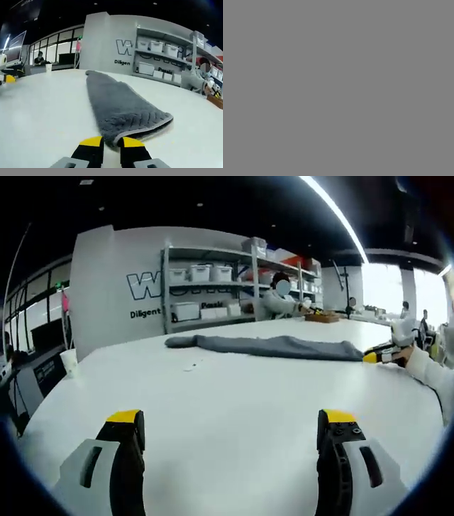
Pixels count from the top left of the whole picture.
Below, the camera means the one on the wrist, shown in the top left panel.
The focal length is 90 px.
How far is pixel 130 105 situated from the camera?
0.208 meters

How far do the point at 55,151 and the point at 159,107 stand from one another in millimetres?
287

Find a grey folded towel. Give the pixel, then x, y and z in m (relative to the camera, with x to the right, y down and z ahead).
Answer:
(121, 107), at (0.022, 0.051, 0.198)

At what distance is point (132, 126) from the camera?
135 millimetres

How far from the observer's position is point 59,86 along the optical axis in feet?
1.120

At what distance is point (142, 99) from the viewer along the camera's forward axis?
0.849 ft

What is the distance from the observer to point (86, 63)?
2.793m

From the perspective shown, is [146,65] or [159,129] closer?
[159,129]

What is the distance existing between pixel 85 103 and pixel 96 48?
271.5 centimetres

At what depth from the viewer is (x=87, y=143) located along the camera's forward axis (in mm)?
80

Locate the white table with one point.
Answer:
[31, 117]

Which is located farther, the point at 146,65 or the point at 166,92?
the point at 146,65

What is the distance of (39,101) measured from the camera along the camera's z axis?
192mm

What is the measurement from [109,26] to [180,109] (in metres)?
2.901

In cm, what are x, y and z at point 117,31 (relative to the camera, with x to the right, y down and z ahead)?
(20.5, -162.4, 248.6)

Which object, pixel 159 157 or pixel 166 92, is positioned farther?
pixel 166 92

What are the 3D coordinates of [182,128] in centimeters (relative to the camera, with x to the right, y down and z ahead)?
(17.0, 9.6, 14.6)

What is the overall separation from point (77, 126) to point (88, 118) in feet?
0.107

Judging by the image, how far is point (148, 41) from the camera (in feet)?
7.410
